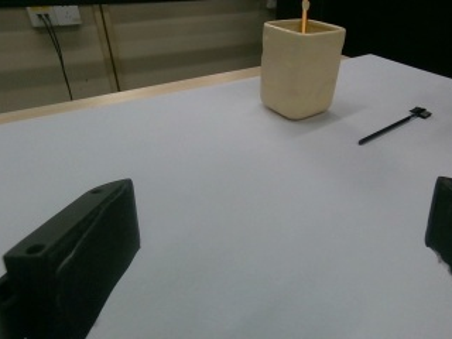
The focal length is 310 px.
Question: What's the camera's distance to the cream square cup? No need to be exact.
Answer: 35 cm

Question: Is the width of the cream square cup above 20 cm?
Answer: no

